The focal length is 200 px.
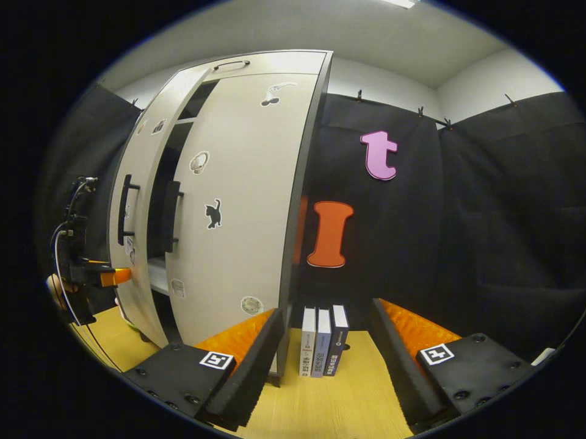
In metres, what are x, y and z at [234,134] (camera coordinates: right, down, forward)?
(-0.115, -0.180, 0.323)

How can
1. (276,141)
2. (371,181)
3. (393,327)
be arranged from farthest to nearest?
(371,181) → (276,141) → (393,327)

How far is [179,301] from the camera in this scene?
334 millimetres

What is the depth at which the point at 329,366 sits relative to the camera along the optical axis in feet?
1.46

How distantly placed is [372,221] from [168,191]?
75.4 centimetres

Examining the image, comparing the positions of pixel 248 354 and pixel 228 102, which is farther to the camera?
pixel 228 102

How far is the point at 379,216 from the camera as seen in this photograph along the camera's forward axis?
2.586ft

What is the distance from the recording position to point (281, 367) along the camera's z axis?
332 millimetres

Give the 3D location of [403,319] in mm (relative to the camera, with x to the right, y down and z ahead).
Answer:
(68, 73, 93)

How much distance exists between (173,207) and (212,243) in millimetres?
102

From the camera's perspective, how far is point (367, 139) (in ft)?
2.66

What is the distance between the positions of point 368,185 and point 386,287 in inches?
21.20

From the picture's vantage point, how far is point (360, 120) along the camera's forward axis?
0.82 metres

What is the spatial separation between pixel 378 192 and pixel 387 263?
0.37 m

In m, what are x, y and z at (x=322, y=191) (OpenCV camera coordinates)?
(0.123, -0.136, 0.805)

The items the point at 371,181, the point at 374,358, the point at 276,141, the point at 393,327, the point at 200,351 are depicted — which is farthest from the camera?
the point at 371,181

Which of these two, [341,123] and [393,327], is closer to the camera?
[393,327]

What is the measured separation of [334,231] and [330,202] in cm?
13.8

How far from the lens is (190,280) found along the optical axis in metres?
0.33

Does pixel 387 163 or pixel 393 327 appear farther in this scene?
pixel 387 163

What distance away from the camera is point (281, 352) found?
33.0 centimetres

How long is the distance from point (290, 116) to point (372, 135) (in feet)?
2.23

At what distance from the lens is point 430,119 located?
79.8 cm
